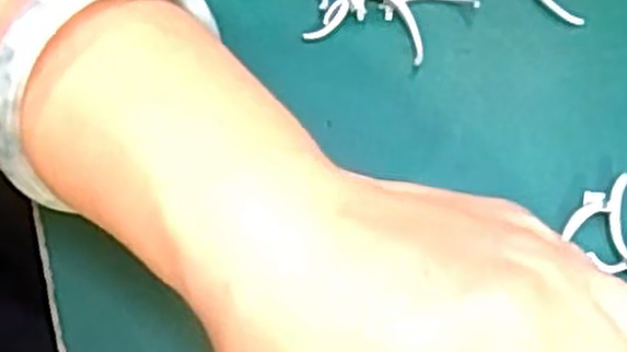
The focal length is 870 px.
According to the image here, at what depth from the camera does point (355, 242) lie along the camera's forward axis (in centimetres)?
19.1

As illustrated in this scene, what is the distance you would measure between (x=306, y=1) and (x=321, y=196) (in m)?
0.10

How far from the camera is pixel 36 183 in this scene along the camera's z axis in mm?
222

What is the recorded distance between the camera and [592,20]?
0.28 meters

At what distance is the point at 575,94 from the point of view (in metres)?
0.27

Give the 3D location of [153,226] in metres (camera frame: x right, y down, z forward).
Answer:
(-0.037, 0.012, 0.203)

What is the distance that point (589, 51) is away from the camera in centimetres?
27.9

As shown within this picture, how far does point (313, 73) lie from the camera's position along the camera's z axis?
277mm

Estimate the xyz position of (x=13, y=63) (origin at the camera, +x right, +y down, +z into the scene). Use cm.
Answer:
(-6.9, -2.6, 20.7)

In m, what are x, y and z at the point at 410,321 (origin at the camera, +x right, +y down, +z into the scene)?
(0.020, 0.030, 0.174)

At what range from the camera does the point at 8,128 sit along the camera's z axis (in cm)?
21.3

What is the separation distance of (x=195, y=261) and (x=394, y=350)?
50 millimetres

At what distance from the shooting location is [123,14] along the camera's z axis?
217 millimetres

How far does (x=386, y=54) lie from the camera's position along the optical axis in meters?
0.28

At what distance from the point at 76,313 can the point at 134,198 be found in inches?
2.27
